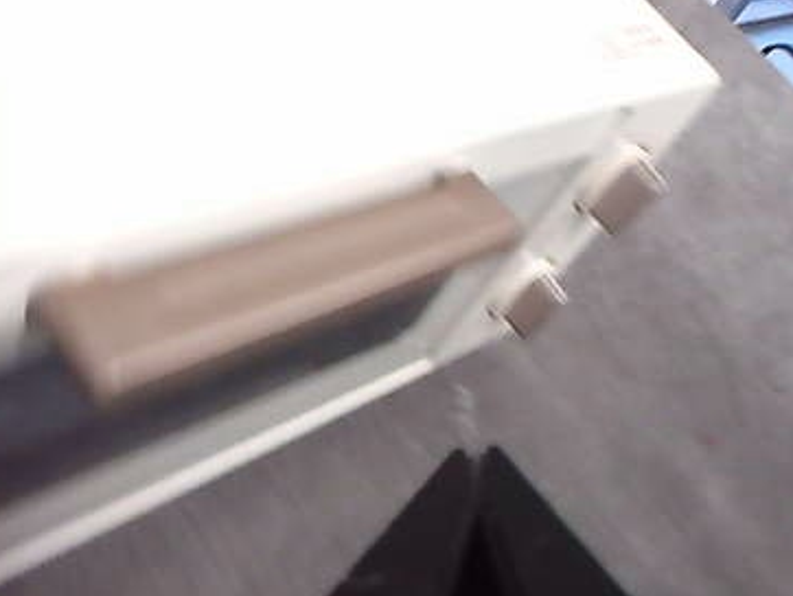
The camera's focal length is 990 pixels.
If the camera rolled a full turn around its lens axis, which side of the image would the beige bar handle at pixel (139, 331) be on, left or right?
left

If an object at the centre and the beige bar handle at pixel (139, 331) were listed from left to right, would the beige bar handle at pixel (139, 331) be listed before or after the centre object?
before

